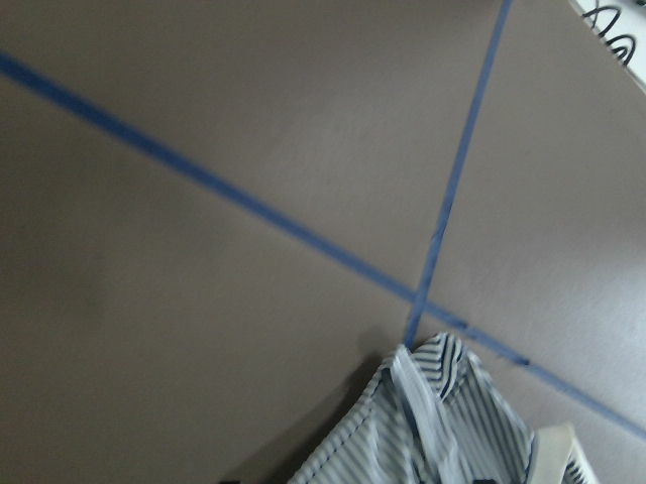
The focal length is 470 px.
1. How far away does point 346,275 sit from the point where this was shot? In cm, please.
30.1 centimetres
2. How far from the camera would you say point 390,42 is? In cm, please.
33.8 centimetres
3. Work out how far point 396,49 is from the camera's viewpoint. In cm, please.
34.0 centimetres
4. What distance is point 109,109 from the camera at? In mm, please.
239 millimetres
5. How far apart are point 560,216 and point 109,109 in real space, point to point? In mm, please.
372 millimetres
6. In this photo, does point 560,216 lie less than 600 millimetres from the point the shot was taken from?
Yes
